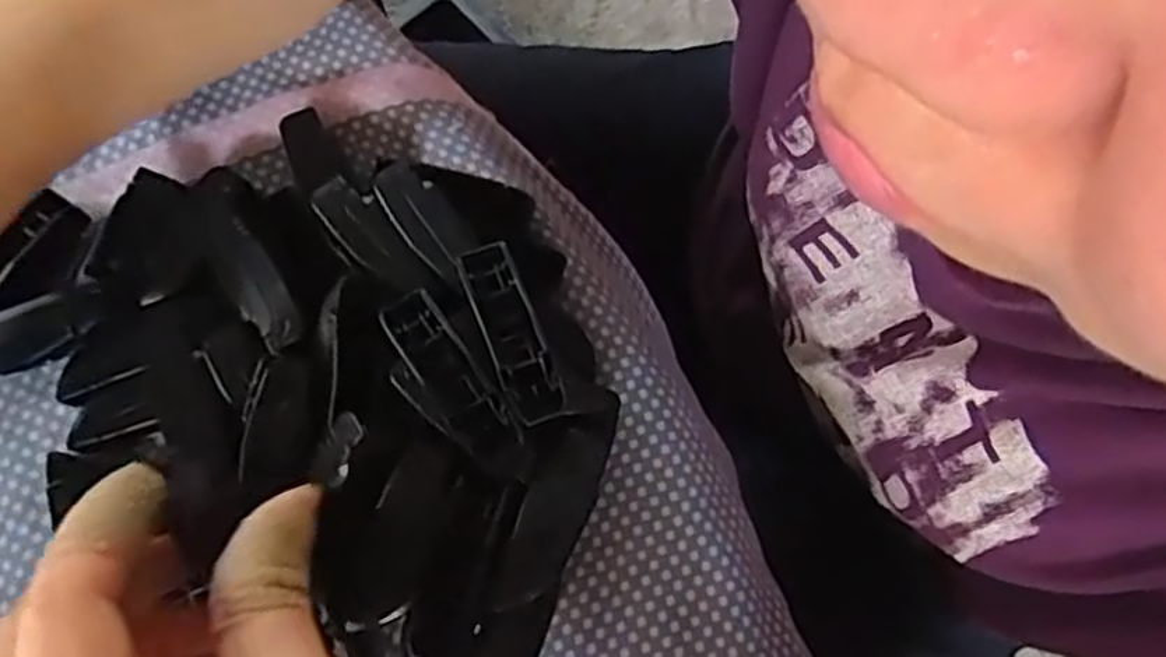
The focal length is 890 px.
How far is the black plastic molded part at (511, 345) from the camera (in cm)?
25.9
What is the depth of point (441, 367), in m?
0.251
